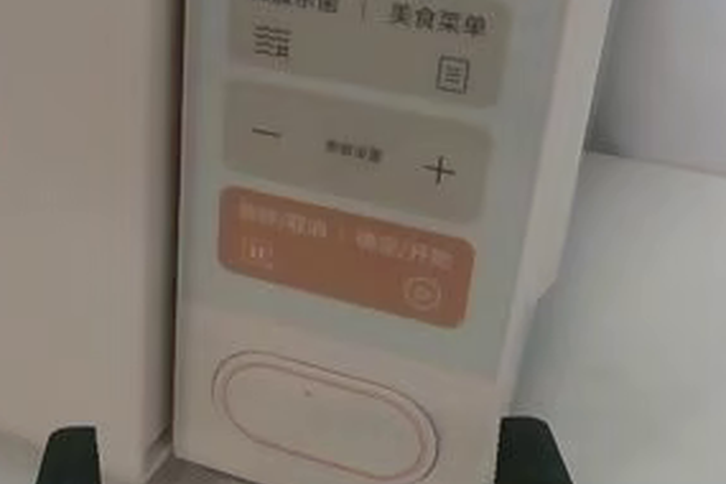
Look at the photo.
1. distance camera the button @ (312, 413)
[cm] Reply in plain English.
The button @ (312, 413) is at a depth of 24.6 centimeters.
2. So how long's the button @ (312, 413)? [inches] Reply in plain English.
The real-world length of the button @ (312, 413) comes to approximately 2.2 inches.
